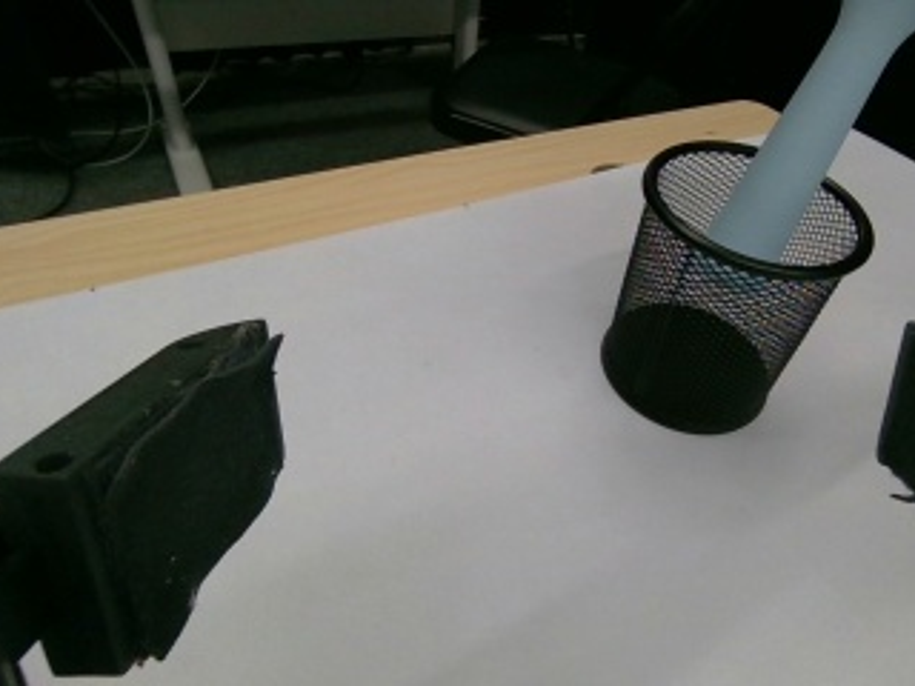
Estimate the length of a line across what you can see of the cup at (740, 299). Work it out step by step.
Actual size ≈ 7.4 cm
Opposite edges: (634, 253), (806, 329)
Size in pixels = √((806 - 634)² + (329 - 253)²) = 188 px
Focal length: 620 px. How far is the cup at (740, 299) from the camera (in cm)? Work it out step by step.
Depth = focal length · actual size / size in pixels = 620 · 7.4 / 188 = 24.4 cm
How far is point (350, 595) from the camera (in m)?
0.209
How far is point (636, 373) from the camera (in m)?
0.276
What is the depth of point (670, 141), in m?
0.535
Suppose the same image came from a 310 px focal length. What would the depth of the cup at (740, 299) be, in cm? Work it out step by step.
Depth = focal length · actual size / size in pixels = 310 · 7.4 / 188 = 12.2 cm
